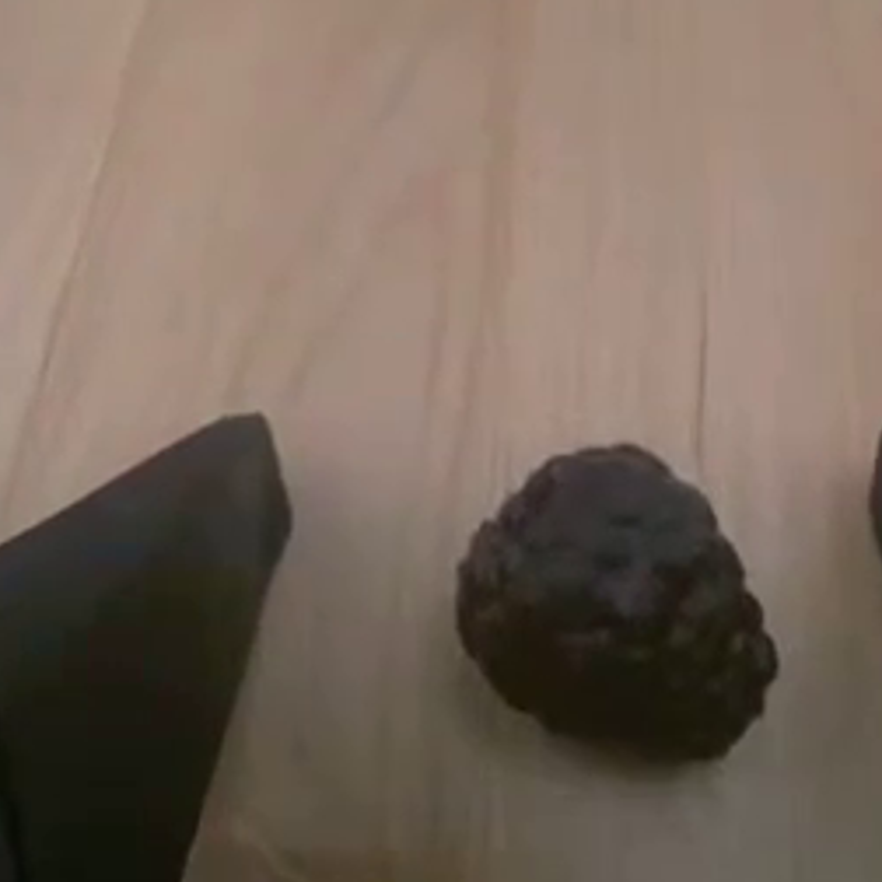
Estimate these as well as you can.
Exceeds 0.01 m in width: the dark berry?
yes
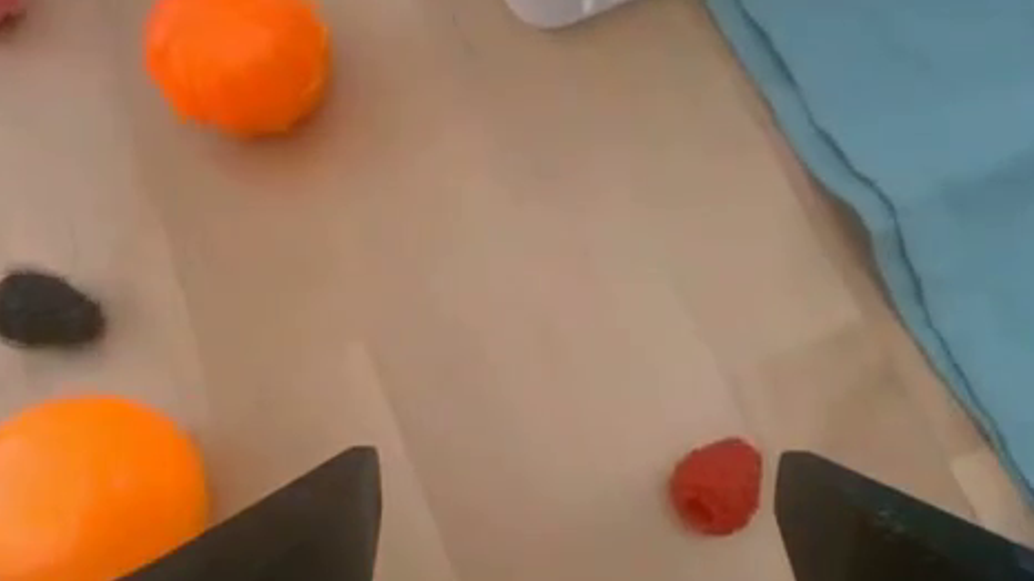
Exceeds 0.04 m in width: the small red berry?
no
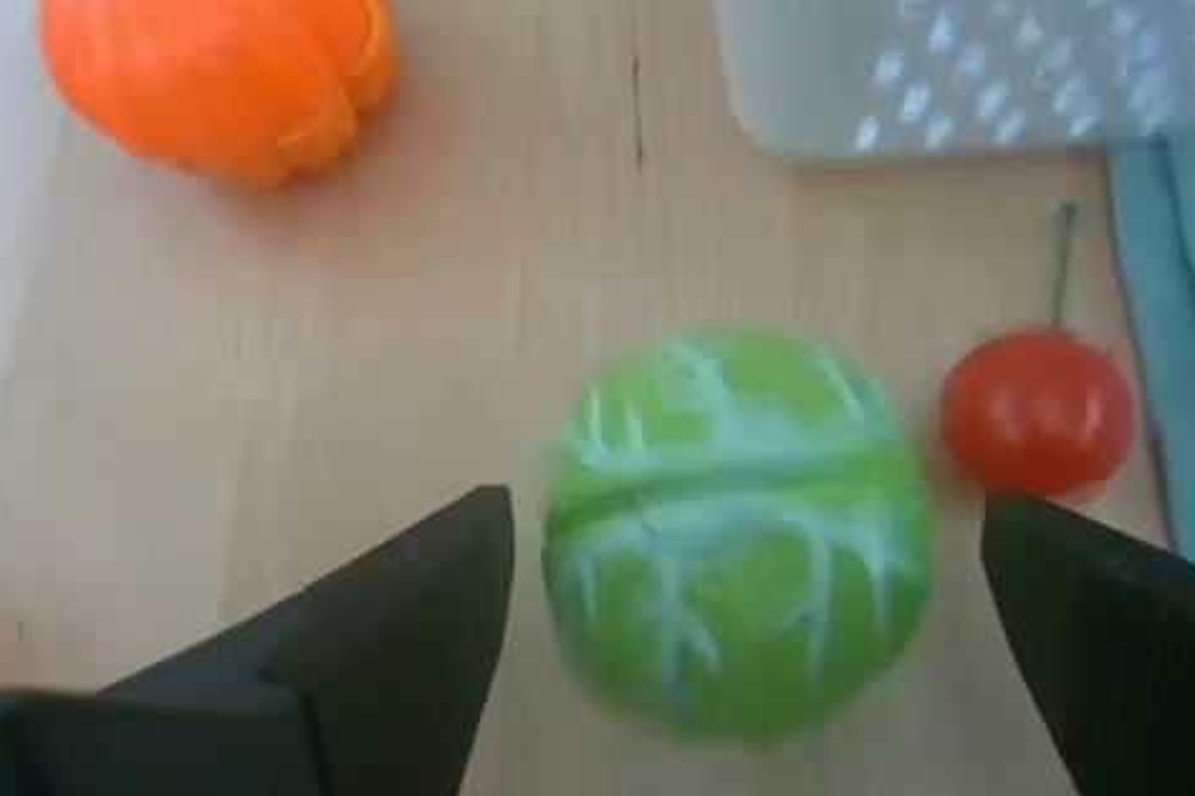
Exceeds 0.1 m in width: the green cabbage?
no
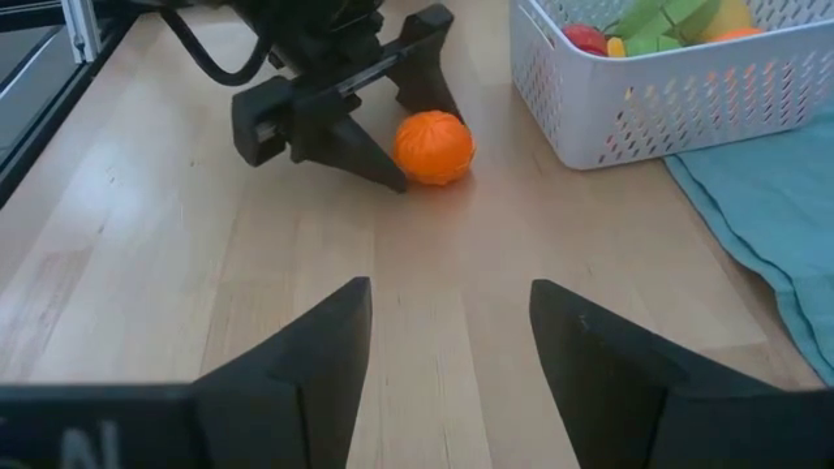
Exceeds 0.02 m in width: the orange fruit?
yes
